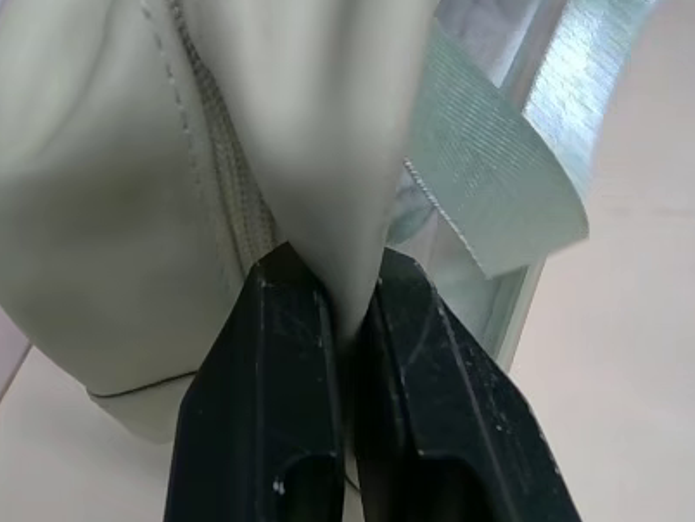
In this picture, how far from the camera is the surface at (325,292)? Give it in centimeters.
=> About 7.5 cm.
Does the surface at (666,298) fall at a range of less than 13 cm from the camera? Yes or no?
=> no
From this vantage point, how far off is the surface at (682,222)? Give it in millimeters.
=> The camera is 221 mm from the surface at (682,222).
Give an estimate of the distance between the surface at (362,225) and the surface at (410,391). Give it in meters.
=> Best guess: 0.018 m.
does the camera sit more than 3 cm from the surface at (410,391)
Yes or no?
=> yes
